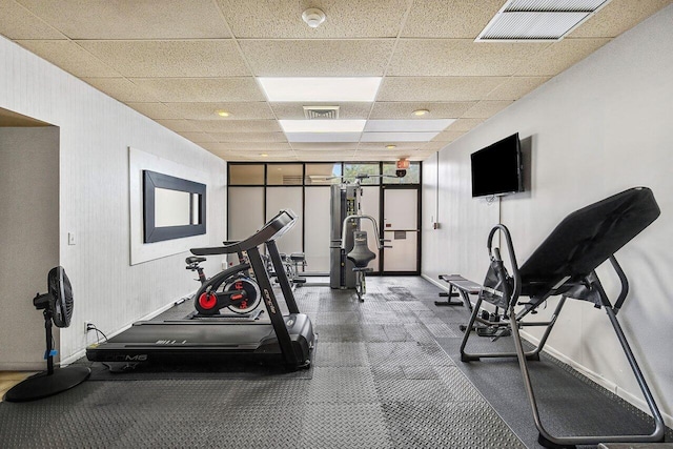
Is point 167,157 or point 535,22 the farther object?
point 167,157

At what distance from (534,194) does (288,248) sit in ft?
17.2

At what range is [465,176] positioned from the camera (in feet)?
16.8

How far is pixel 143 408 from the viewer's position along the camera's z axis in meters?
2.35

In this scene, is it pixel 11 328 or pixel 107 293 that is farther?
pixel 107 293

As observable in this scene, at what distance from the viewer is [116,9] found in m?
2.03

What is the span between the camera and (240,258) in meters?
3.59

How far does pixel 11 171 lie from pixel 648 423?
5.07 meters

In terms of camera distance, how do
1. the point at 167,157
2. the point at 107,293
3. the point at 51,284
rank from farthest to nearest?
the point at 167,157 → the point at 107,293 → the point at 51,284

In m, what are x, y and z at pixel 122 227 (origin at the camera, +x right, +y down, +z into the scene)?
(-2.37, 0.03, 3.72)

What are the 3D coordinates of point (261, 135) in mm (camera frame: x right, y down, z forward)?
(-1127, -1340, 5035)

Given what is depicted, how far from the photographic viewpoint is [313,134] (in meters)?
5.05

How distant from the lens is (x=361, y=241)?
5.47 meters

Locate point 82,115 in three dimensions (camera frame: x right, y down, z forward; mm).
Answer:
(-2361, -1017, 3121)

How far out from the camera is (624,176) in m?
2.37

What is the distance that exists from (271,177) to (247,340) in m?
4.94

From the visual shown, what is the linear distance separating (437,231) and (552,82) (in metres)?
3.65

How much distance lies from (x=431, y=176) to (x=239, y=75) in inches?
190

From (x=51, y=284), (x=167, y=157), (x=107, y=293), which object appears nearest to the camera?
(x=51, y=284)

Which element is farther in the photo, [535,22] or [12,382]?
[12,382]

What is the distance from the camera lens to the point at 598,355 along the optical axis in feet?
8.56

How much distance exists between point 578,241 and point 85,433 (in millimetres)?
3202

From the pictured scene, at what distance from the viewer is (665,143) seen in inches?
82.0
